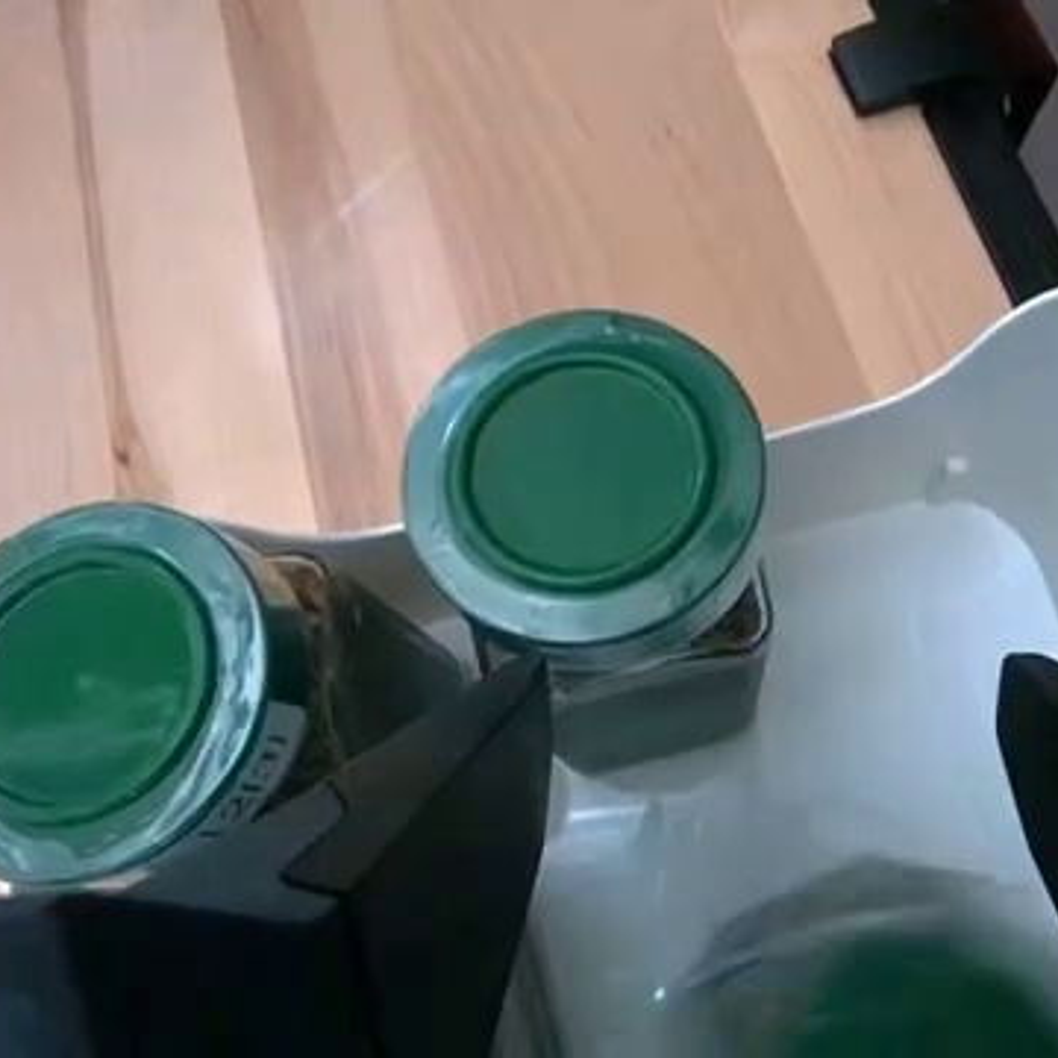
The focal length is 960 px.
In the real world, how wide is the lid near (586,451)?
about 44 millimeters

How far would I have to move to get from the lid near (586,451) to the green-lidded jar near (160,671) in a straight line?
about 58 millimeters

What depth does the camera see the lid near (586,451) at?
about 117 millimeters

